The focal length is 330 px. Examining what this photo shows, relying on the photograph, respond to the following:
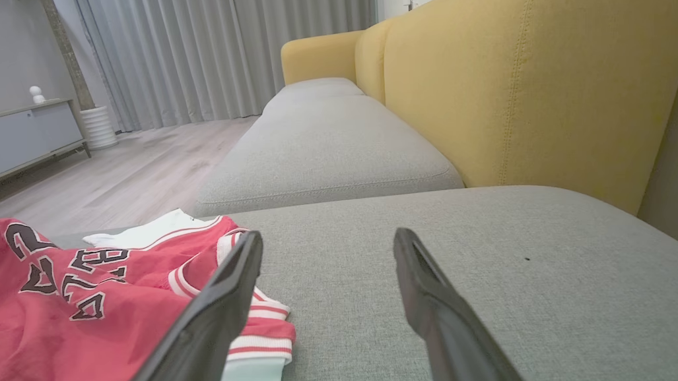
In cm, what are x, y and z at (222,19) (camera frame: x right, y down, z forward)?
(-121.9, -178.3, 342.6)

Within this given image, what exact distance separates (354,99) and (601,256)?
125.5cm

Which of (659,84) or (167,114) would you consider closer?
(659,84)

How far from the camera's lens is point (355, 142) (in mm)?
777

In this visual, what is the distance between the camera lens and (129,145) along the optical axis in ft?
10.006

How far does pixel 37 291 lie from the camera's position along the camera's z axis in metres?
0.270

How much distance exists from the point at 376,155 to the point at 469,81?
22.7cm

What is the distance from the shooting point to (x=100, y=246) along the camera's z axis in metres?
0.357

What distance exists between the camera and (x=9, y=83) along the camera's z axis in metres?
2.353

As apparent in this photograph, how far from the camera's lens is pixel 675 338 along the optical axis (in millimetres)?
213

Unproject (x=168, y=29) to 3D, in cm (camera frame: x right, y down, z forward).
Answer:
(-180.4, -170.4, 342.2)

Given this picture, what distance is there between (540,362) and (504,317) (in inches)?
1.54

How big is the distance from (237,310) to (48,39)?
396.0 cm

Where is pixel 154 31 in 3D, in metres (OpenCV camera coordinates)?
(-1.959, -1.685, 3.424)

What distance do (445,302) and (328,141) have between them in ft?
2.403

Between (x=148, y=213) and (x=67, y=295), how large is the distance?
4.468 feet

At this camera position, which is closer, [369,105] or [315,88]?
[369,105]

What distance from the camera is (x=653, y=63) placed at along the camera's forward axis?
1.707 feet

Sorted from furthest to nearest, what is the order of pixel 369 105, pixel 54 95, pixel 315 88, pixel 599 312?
1. pixel 54 95
2. pixel 315 88
3. pixel 369 105
4. pixel 599 312

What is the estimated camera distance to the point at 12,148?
6.564 feet

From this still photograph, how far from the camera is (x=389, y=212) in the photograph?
1.339 ft

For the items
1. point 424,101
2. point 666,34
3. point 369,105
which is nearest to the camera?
point 666,34

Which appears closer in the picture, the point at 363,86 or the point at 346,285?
the point at 346,285
